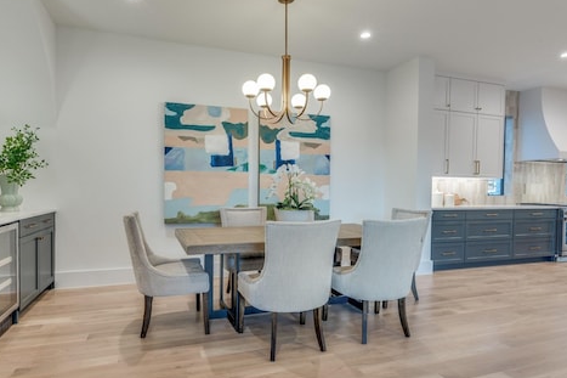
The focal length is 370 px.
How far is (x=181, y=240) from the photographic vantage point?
9.50 feet

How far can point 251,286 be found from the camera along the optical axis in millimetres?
2510

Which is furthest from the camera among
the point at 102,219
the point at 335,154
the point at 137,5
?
the point at 335,154

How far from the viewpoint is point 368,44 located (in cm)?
441

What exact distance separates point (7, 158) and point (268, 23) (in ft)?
9.09

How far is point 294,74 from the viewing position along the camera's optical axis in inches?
196

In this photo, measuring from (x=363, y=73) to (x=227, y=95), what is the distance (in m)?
2.03

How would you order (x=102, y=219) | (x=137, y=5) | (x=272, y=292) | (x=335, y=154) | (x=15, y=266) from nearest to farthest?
(x=272, y=292), (x=15, y=266), (x=137, y=5), (x=102, y=219), (x=335, y=154)

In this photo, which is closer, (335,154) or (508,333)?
(508,333)

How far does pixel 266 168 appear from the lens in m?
4.74

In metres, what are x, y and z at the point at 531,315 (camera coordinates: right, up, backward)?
(2.24, -1.15, -3.37)

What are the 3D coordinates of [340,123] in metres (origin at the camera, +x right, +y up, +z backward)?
(0.79, 0.91, -5.20)

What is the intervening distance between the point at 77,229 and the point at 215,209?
1.51 m

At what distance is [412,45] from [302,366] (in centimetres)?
377

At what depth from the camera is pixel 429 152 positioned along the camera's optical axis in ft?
16.1

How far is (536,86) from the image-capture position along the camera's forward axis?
240 inches

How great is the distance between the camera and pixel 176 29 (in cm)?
405

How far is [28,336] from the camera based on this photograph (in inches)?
109

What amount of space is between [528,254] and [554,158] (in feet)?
5.30

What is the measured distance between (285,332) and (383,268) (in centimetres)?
93

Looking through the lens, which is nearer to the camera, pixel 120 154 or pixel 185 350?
pixel 185 350

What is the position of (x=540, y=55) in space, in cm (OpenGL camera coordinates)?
(321, 166, -469)

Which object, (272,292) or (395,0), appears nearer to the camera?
(272,292)
